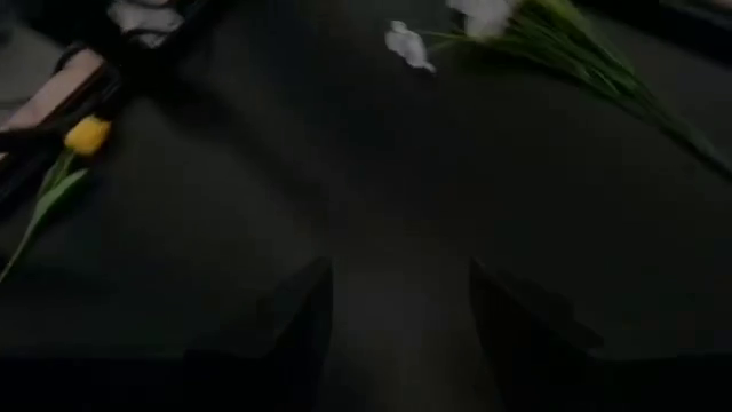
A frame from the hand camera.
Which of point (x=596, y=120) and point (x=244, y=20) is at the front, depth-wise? Looks like point (x=596, y=120).
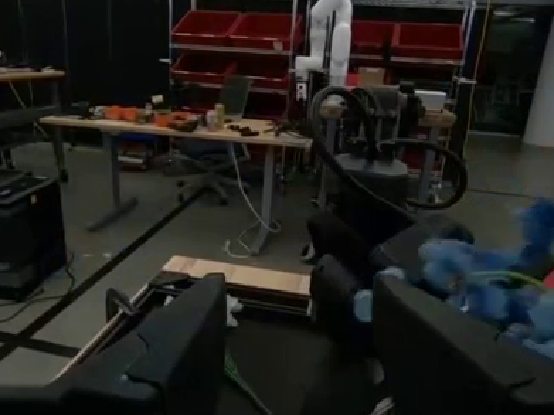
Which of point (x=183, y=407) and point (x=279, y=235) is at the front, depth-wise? Looks like point (x=183, y=407).
